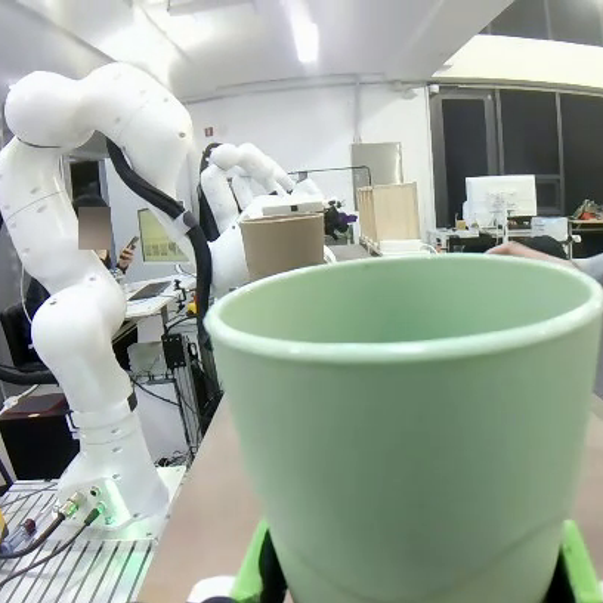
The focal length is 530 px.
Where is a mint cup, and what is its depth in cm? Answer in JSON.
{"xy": [407, 395], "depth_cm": 7.3}
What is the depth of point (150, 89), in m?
0.61
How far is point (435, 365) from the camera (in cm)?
7.1
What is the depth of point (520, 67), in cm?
532.5
